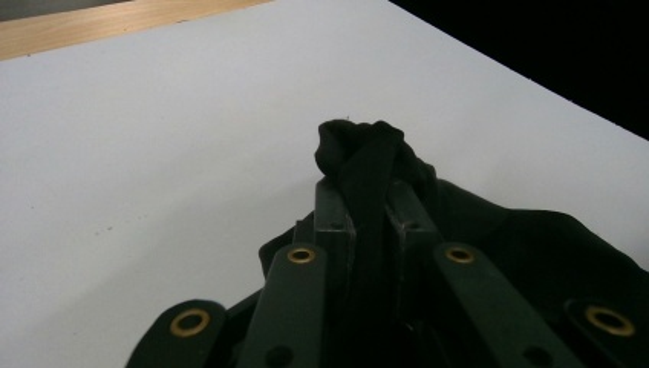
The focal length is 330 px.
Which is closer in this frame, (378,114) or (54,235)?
(54,235)

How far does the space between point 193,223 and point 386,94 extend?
207mm

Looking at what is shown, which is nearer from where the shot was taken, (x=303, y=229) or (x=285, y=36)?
(x=303, y=229)

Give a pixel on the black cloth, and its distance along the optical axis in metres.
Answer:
(366, 154), 0.113 metres

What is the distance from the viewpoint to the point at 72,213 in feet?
0.576

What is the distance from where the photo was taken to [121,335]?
0.475 ft

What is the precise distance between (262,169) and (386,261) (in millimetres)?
149

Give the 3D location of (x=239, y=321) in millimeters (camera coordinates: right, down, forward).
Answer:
(-17, 28, 67)

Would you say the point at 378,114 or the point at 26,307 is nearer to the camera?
the point at 26,307

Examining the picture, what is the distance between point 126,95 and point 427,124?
24.0 cm

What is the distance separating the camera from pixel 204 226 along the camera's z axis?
7.33 inches

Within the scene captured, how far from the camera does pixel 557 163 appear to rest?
11.40 inches

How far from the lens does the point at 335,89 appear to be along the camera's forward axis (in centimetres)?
29.5

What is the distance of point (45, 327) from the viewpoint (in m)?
0.141

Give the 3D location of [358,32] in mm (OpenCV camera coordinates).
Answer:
(40, -170, 374)

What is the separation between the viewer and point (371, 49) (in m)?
0.356

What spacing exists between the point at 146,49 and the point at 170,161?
0.132m

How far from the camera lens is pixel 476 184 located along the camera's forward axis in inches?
9.88
